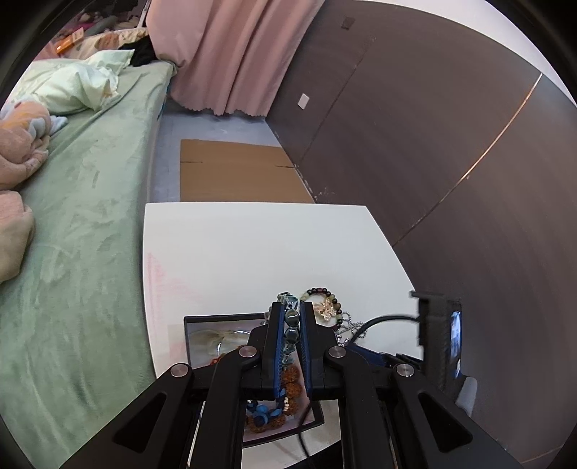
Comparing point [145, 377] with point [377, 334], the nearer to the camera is point [145, 377].
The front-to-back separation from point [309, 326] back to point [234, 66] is 90.7 cm.
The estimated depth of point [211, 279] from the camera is 24.9 cm.
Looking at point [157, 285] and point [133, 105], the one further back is point [133, 105].
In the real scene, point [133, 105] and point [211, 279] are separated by 57.3 cm, point to point.
